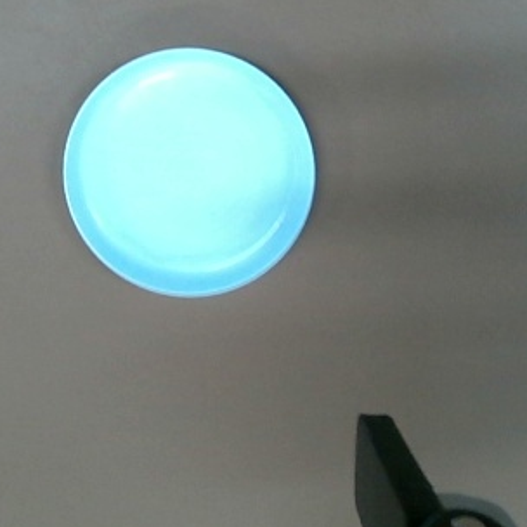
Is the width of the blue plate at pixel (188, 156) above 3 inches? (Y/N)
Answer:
Y
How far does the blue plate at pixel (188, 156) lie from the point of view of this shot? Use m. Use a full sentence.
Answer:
The depth of the blue plate at pixel (188, 156) is 0.509 meters.
